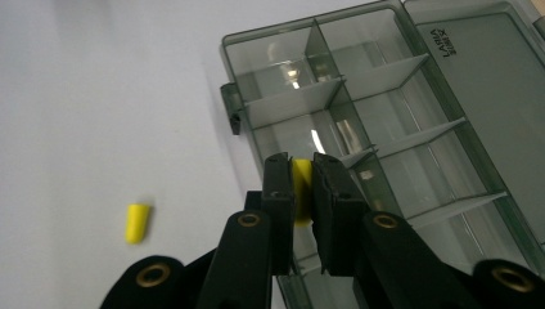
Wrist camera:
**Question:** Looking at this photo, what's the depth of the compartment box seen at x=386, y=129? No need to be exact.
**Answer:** 0.21 m

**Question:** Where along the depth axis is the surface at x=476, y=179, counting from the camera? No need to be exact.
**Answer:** 0.20 m

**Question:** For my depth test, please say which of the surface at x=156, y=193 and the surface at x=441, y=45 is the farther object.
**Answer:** The surface at x=441, y=45

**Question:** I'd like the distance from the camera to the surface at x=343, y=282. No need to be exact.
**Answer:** 0.18 m

